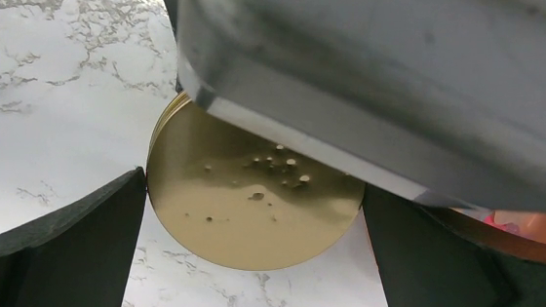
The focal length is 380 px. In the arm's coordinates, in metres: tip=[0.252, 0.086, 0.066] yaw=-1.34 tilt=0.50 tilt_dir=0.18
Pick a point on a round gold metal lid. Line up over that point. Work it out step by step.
Round gold metal lid: pixel (251, 204)
Spot straight below the gripper: (251, 184)
Gap right in the picture ≈ 0.000 m
Gap up in the picture ≈ -0.004 m
Picture right, in the arm's axes = (cos(yaw), sin(yaw)) = (cos(-1.34), sin(-1.34)) = (0.229, -0.973)
Picture up, in the arm's axes = (-sin(yaw), cos(yaw)) = (0.973, 0.229)
Move = gap right × picture right + gap up × picture up = 0.000 × (0.229, -0.973) + (-0.004) × (0.973, 0.229) = (-0.004, -0.001) m
Goal = tip + move = (0.252, 0.086) + (-0.004, -0.001) = (0.248, 0.085) m
Distance to move = √((-0.004)² + (-0.001)²) = 0.004 m
Lined up before the move (within 0.02 m)? 0.004 < 0.02, so yes
